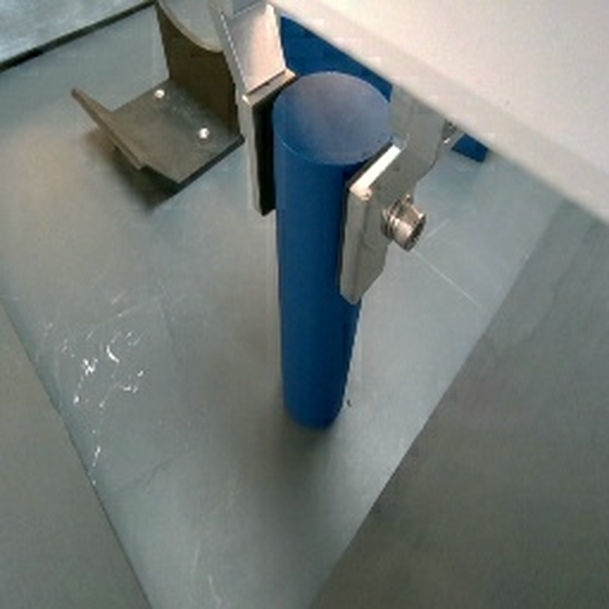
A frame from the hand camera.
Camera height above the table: 22.1cm
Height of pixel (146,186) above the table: 0.0cm
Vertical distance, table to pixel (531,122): 18.5cm
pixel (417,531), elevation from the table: 3.4cm
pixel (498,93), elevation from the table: 18.5cm
